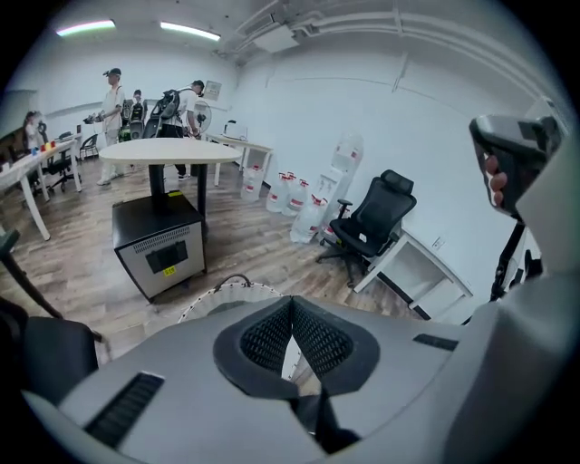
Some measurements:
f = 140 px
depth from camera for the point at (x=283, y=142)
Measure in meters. 2.594 m
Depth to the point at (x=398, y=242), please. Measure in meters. 0.995 m
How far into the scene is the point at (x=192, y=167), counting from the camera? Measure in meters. 2.321 m
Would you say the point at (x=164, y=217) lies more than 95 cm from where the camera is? No
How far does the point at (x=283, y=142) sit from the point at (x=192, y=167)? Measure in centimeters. 195.8 cm
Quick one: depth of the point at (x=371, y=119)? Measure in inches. 57.1 in
